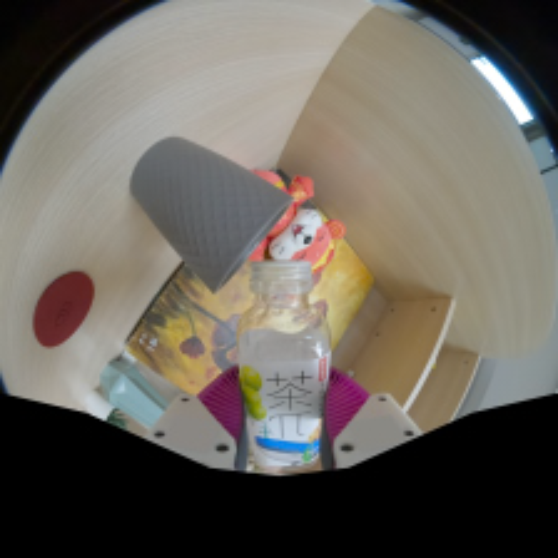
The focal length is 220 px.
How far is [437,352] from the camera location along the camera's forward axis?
0.350 metres

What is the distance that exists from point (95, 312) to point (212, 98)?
0.247 metres

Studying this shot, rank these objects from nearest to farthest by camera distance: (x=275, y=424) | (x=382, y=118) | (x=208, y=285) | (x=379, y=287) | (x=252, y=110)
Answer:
(x=275, y=424), (x=208, y=285), (x=252, y=110), (x=382, y=118), (x=379, y=287)

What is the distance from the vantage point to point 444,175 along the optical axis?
0.217 m

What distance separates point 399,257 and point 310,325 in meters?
0.421

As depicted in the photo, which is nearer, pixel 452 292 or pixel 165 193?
pixel 165 193

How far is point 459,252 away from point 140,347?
627 millimetres

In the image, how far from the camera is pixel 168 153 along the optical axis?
0.364ft

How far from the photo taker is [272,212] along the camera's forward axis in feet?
0.362

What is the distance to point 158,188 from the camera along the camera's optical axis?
113 millimetres

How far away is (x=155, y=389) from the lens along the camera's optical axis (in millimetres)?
353

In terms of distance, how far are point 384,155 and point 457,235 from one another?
185 millimetres

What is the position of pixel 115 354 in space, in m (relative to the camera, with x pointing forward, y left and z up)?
(0.320, 0.328, -0.154)

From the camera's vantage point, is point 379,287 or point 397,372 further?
point 379,287

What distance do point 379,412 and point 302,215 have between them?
322 mm

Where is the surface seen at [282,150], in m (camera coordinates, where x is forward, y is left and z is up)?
(0.403, -0.006, 0.268)

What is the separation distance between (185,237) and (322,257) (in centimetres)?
30.5

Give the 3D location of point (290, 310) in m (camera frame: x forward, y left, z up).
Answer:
(0.116, -0.006, -0.017)

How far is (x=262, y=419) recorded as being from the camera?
107 mm

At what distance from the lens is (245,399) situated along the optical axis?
4.38 inches

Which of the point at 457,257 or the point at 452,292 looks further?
the point at 452,292

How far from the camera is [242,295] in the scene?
415mm

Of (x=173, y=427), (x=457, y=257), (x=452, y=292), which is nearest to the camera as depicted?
(x=173, y=427)
